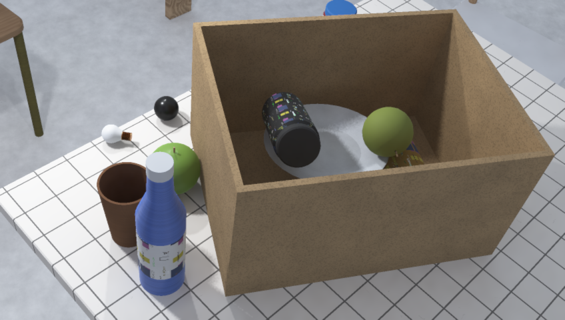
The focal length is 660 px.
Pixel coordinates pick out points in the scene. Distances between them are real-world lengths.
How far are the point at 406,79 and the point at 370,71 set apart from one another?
0.073 m

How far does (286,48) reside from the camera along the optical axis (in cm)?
96.7

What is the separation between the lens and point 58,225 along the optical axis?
36.20 inches

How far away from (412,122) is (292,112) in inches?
13.30

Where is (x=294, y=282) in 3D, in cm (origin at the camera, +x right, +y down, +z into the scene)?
(1.6, 16.5, 89.4)

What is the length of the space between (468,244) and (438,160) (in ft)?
0.632

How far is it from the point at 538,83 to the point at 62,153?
1.546m

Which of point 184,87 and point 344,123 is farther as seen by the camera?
point 184,87

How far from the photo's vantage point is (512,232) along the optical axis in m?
1.011

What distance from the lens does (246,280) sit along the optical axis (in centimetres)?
85.9

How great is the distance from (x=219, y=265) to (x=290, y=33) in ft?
1.121

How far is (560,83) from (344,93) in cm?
123.3

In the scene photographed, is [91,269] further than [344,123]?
No

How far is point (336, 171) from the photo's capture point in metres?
0.943

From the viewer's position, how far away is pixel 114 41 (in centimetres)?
261.5

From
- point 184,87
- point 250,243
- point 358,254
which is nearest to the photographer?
point 250,243

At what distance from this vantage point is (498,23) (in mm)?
2209

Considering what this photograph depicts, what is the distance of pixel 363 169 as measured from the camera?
3.090 ft

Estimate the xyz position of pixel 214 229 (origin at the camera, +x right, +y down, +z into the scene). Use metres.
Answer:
(-0.094, 0.095, 0.913)

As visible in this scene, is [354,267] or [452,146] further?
[452,146]

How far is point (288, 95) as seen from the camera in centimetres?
95.1

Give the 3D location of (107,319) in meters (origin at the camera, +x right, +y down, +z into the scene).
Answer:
(-0.221, 0.201, 0.835)

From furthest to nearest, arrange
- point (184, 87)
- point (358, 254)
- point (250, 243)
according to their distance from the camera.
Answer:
point (184, 87) > point (358, 254) > point (250, 243)
